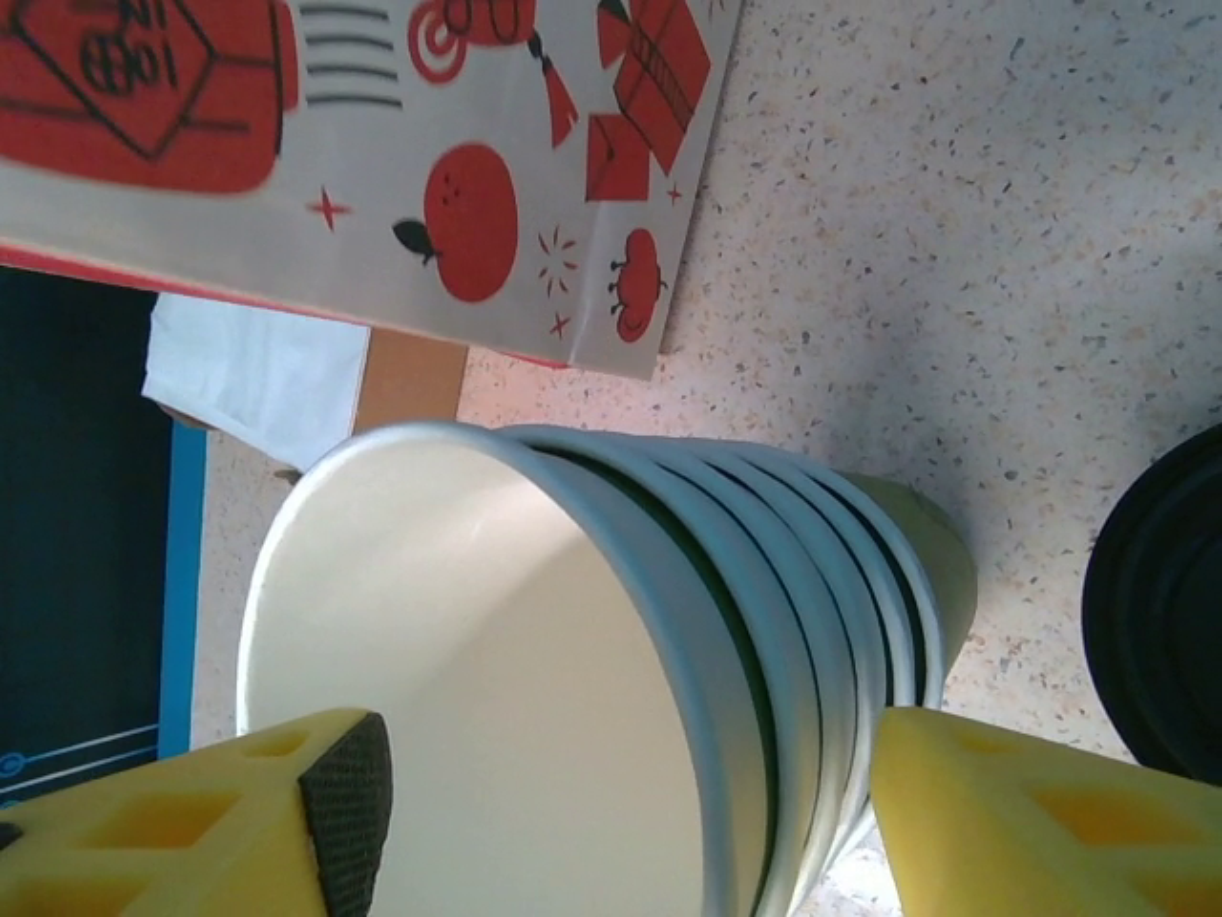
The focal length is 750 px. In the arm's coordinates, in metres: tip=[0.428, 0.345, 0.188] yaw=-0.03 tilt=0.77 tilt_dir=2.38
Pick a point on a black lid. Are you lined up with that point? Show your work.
Black lid: pixel (1152, 600)
Where the gripper would land if it went straight down: (952, 584)
Gap right in the image ≈ 0.053 m
Gap up in the image ≈ 0.006 m (as if seen from straight overhead; perspective puts the point's pixel below the landing spot)
Image right, in the arm's axes = (cos(yaw), sin(yaw)) = (cos(-0.03), sin(-0.03)) = (1.000, -0.030)
Image up, in the arm's axes = (-sin(yaw), cos(yaw)) = (0.030, 1.000)
Move = gap right * image right + gap up * image up = 0.053 * (1.000, -0.030) + 0.006 * (0.030, 1.000) = (0.053, 0.004) m
Goal = tip + move = (0.428, 0.345) + (0.053, 0.004) = (0.481, 0.349) m
Distance to move = sqrt(0.053^2 + 0.004^2) = 0.053 m
Lined up (within 0.02 m)? 0.053 >= 0.02, so no
